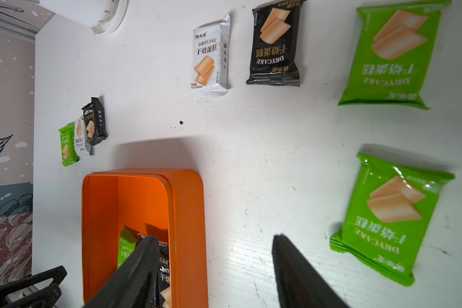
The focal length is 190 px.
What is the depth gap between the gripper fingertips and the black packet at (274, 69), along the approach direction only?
13.0cm

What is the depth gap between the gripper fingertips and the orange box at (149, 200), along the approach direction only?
15.6cm

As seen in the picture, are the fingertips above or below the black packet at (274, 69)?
below

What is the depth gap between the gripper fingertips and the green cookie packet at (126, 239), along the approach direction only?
12.6cm

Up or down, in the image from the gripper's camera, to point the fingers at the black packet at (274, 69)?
up

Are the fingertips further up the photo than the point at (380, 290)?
yes

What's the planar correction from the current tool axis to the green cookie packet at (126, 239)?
left: 13.0cm; down: 16.6cm

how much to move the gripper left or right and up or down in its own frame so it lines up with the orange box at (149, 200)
left: 9.9cm; down: 12.2cm

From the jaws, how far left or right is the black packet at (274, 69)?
right: 5.7cm

